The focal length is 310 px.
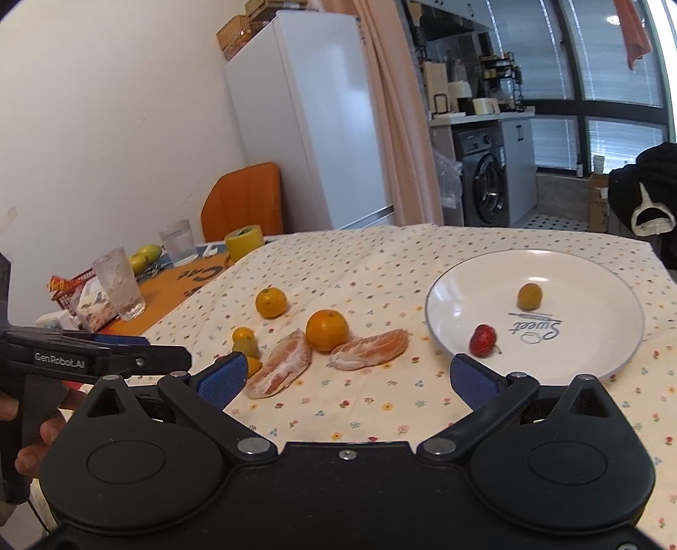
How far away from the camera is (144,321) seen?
1.533ft

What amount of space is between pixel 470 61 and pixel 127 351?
10.022 feet

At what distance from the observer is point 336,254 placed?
0.529 m

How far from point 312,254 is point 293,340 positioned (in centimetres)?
27.2

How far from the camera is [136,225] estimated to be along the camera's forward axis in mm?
1123

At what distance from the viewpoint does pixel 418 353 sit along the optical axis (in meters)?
0.274

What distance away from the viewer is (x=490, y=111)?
65.09 inches

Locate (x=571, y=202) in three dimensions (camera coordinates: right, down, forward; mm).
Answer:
(1863, -642, 2095)

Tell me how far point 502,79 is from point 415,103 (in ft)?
5.630

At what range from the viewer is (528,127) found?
2.030 m

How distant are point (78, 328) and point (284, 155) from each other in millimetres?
932

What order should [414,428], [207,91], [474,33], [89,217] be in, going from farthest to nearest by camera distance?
[474,33] > [207,91] > [89,217] > [414,428]

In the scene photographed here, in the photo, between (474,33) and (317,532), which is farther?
(474,33)

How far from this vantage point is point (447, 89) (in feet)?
4.926

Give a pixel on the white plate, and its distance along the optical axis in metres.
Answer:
[593,270], 0.256 metres

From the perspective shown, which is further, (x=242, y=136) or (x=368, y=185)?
(x=242, y=136)

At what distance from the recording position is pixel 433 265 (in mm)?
416

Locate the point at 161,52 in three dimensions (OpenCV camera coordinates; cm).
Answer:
(-84.6, -103.4, 96.4)
